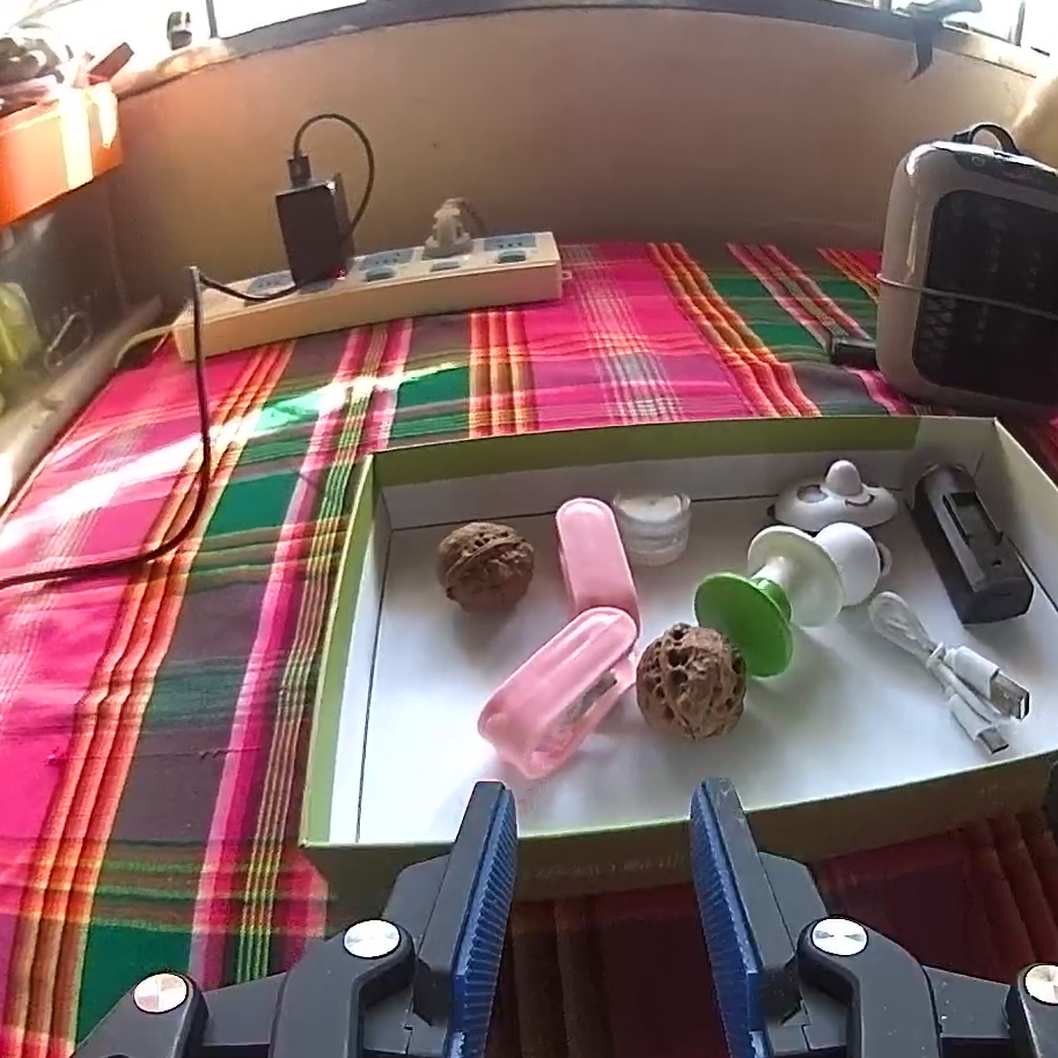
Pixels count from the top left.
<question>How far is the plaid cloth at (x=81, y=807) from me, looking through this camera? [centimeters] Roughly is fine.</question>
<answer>17 centimeters, roughly.</answer>
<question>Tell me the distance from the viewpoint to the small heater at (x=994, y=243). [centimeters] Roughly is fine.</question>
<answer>Roughly 25 centimeters.</answer>
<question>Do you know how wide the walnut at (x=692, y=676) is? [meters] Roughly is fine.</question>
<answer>0.03 meters or so.</answer>
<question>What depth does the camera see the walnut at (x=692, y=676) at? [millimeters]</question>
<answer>I'd estimate 172 millimeters.</answer>
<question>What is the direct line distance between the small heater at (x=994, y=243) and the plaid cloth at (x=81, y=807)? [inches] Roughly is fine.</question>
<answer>Roughly 16 inches.</answer>
